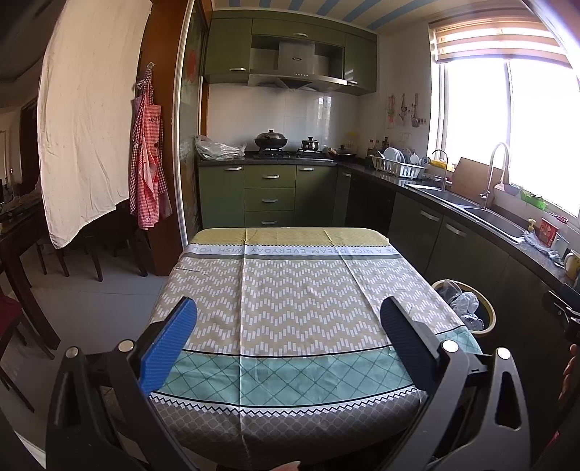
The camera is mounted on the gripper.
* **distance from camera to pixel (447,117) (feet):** 4.3
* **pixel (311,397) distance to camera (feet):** 0.8
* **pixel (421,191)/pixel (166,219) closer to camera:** pixel (421,191)
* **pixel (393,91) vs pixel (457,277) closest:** pixel (457,277)
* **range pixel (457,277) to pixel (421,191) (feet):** 1.8
